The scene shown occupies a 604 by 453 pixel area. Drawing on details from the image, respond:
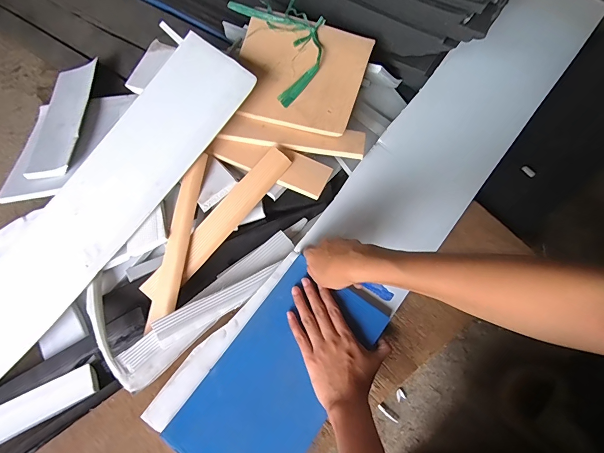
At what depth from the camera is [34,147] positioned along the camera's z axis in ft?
2.17

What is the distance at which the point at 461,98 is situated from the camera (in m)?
0.59

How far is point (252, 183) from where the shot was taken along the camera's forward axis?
1.755 ft

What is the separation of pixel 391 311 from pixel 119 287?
39.3cm

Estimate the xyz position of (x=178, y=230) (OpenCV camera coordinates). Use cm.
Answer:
(-17.6, 0.5, 51.2)

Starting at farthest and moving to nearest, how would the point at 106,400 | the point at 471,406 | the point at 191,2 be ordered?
1. the point at 191,2
2. the point at 471,406
3. the point at 106,400

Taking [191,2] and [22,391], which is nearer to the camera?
[22,391]

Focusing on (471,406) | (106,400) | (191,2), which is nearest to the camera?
(106,400)

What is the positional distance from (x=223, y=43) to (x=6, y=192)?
52.1 cm

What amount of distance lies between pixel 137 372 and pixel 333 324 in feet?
0.84

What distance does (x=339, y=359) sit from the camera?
1.448 feet

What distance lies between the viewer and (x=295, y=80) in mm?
553

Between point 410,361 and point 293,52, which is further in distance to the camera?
point 293,52

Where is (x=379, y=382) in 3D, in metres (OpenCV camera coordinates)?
(0.104, 0.209, 0.481)

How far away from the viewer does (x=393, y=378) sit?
483 mm

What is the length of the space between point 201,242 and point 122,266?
12.8 cm

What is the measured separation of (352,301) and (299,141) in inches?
9.68

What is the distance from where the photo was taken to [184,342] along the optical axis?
0.47 m

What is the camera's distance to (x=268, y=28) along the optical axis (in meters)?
0.56

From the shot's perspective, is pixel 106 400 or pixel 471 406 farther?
pixel 471 406

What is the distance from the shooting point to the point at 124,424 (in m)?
0.45

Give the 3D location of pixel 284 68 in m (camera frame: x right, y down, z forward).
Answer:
(-0.028, -0.244, 0.561)

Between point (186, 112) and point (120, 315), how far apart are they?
0.31m
